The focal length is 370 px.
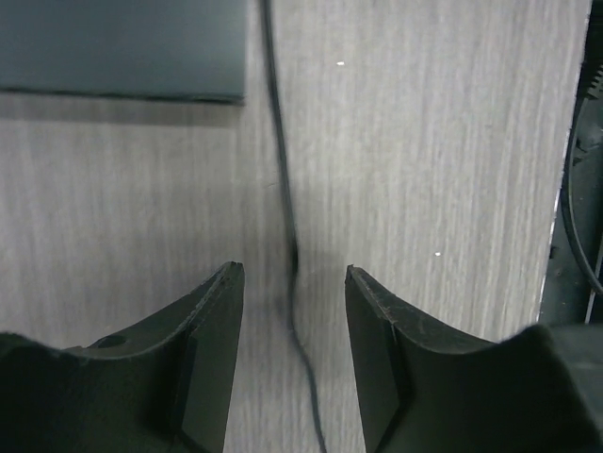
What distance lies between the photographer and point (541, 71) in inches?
6.33

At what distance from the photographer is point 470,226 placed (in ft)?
0.558

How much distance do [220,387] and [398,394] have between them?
5.6cm

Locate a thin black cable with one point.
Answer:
(283, 179)

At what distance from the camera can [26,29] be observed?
0.112 metres

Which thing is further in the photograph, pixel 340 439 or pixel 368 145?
pixel 340 439

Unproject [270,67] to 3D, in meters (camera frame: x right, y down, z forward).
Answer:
(-0.013, -0.064, 0.146)

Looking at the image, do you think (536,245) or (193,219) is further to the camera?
(536,245)

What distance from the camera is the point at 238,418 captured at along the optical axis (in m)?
0.174

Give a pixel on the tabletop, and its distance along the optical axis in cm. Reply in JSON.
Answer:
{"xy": [424, 189], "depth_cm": 16.4}

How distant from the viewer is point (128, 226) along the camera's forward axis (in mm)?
151

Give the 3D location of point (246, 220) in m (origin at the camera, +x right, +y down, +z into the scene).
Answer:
(-0.024, -0.003, 0.157)

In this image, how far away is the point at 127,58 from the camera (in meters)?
0.117

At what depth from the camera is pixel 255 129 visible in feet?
0.492

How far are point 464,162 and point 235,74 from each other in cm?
10.6

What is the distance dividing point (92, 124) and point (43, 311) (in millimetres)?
81

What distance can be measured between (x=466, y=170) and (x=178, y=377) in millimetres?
146

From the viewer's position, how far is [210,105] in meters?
0.146
